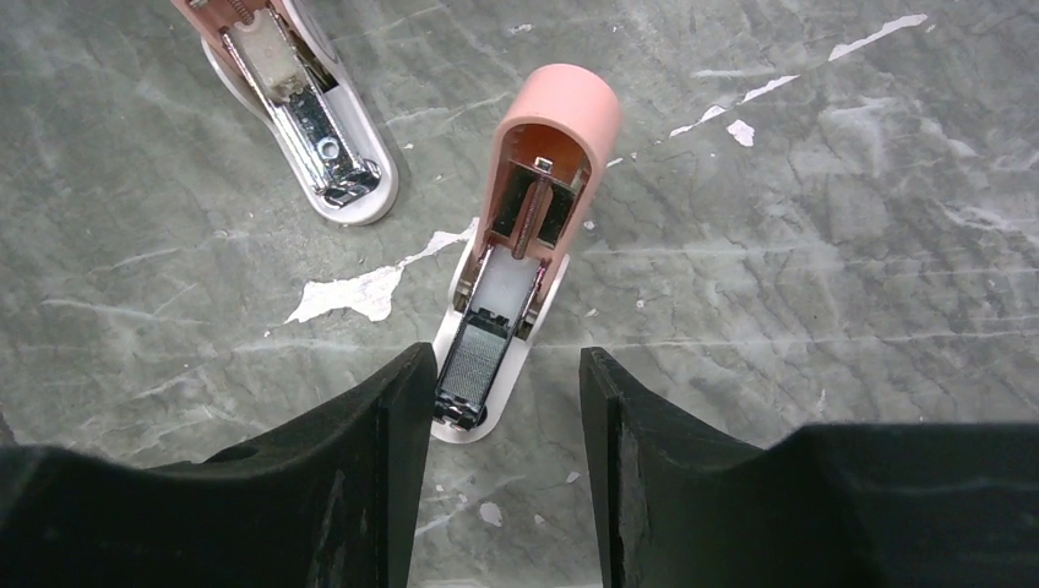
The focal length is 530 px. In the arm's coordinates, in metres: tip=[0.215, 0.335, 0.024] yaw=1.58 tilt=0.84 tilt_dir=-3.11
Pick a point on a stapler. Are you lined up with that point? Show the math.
Stapler: at (502, 294)
Going straight down, the gripper lands at: (509, 357)
Offset right in the image ≈ -0.002 m
Offset up in the image ≈ 0.017 m
Image right, in the arm's axes = (cos(yaw), sin(yaw)) = (cos(1.58), sin(1.58)) = (-0.009, 1.000)
Image up, in the arm's axes = (-sin(yaw), cos(yaw)) = (-1.000, -0.009)
Move = offset right * image right + offset up * image up = -0.002 * (-0.009, 1.000) + 0.017 * (-1.000, -0.009) = (-0.017, -0.002) m
New position = tip + move = (0.215, 0.335) + (-0.017, -0.002) = (0.198, 0.333) m
Length of the move = sqrt((-0.017)^2 + (-0.002)^2) = 0.017 m
Lined up (within 0.02 m)? 0.017 < 0.02, so yes
